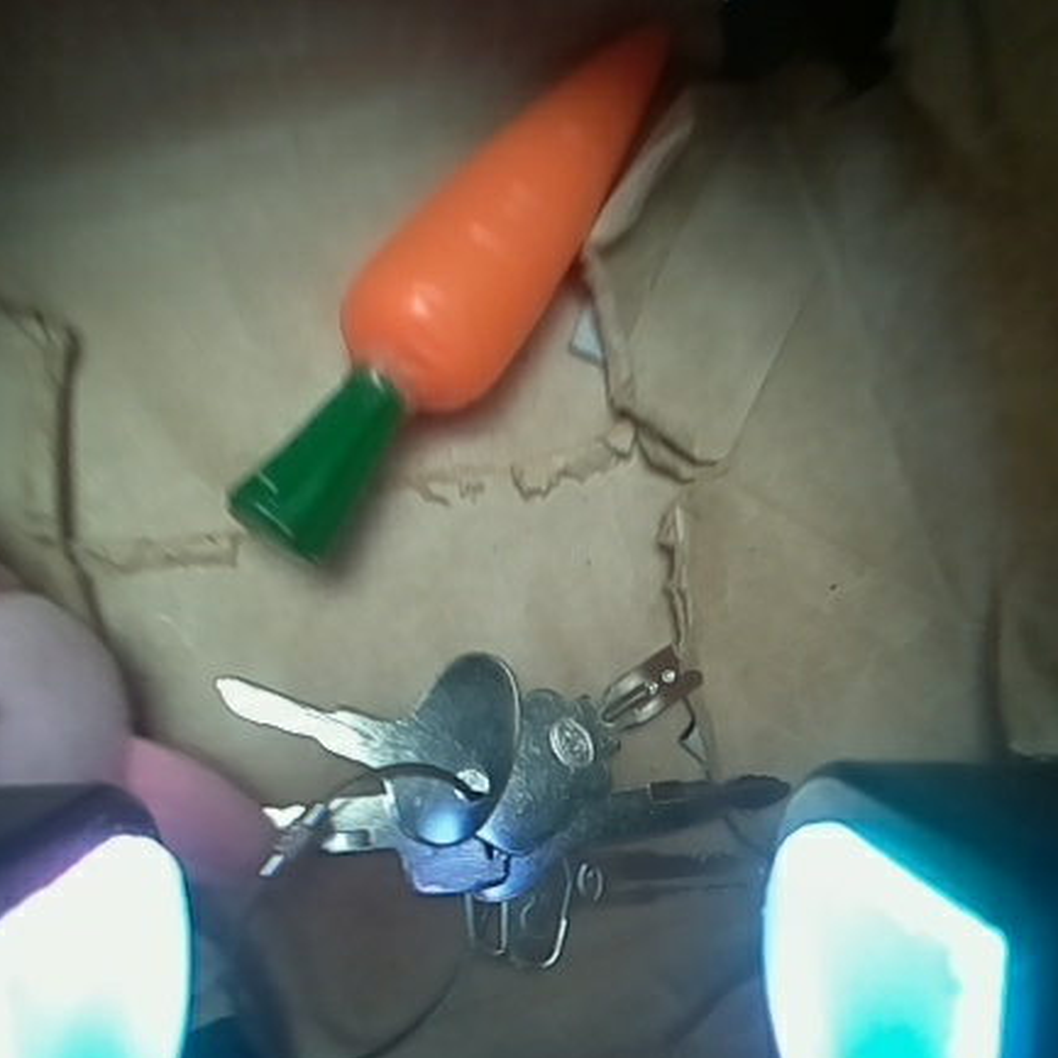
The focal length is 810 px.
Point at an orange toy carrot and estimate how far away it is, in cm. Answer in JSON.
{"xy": [441, 311], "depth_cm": 12.4}
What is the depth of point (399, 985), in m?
0.14
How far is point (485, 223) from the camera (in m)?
0.13
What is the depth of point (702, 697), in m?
0.15
